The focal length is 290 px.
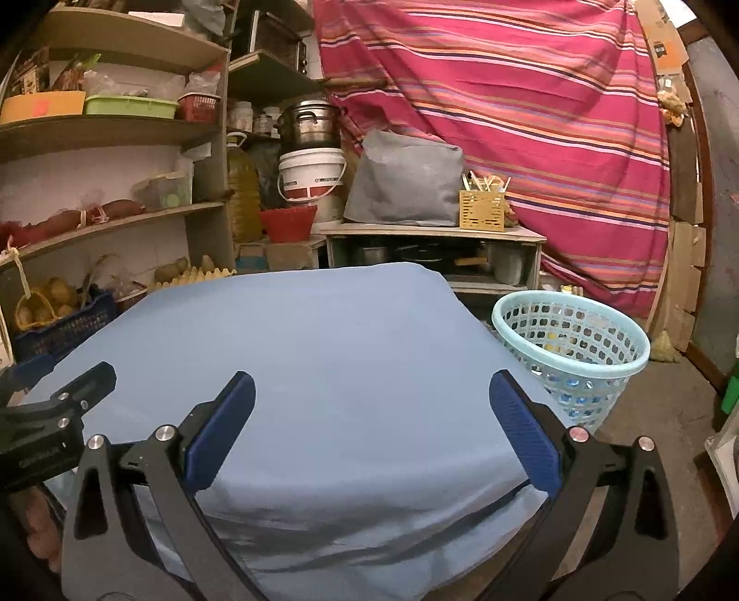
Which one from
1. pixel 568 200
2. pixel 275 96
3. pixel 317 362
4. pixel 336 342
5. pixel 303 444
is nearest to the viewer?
pixel 303 444

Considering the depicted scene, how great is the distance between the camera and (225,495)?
15.1 centimetres

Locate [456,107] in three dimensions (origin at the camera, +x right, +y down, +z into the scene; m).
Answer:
(0.384, -0.817, 1.018)

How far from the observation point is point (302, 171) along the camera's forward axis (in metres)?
1.11

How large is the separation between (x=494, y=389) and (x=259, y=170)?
1.41m

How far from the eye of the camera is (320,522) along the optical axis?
6.28 inches

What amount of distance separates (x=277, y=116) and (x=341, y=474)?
1565mm

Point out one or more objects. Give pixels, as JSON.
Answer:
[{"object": "basket", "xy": [571, 353]}]

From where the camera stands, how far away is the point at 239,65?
0.75 metres

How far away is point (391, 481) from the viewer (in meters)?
0.17

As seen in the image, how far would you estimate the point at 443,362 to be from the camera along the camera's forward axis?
30.1 cm

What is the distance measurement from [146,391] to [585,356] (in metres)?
0.67

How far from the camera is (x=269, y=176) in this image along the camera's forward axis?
4.107 ft

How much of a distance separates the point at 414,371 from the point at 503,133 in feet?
3.91

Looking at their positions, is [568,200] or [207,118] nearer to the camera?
[207,118]

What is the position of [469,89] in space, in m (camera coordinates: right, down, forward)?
(0.457, -0.922, 0.987)

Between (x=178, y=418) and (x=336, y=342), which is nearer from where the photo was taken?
(x=178, y=418)

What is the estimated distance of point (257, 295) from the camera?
0.54m
